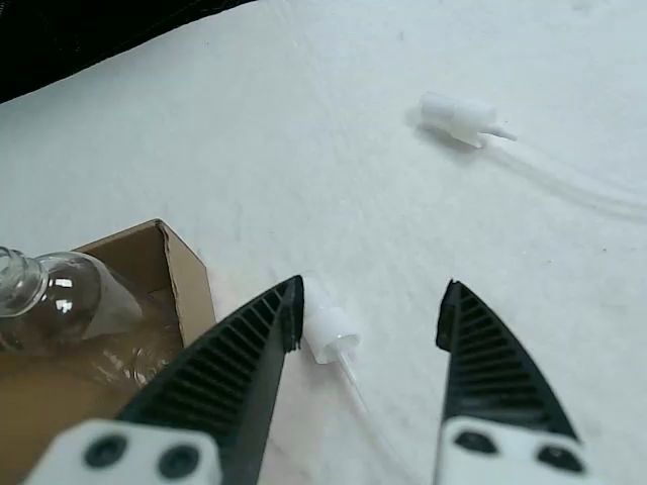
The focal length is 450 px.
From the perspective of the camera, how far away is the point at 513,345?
0.103 m

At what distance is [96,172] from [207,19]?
186mm

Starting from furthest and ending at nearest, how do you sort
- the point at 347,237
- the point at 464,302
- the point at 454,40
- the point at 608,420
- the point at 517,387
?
1. the point at 454,40
2. the point at 347,237
3. the point at 608,420
4. the point at 464,302
5. the point at 517,387

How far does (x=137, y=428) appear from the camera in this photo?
0.075m

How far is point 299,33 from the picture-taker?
0.387 metres

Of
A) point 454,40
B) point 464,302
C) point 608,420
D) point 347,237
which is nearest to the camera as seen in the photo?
point 464,302

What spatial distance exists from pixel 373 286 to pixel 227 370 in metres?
0.156

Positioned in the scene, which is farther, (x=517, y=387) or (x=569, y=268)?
(x=569, y=268)

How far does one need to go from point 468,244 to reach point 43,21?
0.508m

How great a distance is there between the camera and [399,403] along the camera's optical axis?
21.2cm

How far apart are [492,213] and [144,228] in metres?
0.185

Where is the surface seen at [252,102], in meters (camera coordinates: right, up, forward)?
(-0.060, 0.108, 0.351)

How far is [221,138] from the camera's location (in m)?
0.335

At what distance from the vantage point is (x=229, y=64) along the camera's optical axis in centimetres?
38.3

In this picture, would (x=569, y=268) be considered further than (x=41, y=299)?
Yes

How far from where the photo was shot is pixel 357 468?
0.201m

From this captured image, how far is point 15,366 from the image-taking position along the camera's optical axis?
268mm

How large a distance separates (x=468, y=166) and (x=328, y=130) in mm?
100

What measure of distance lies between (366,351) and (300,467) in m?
0.061

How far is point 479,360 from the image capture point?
0.329 ft

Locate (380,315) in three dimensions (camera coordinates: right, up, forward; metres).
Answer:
(0.026, -0.038, 0.237)

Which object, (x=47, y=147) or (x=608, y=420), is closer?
(x=608, y=420)

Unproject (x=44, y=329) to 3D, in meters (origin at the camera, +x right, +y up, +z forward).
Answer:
(-0.100, -0.031, 0.160)
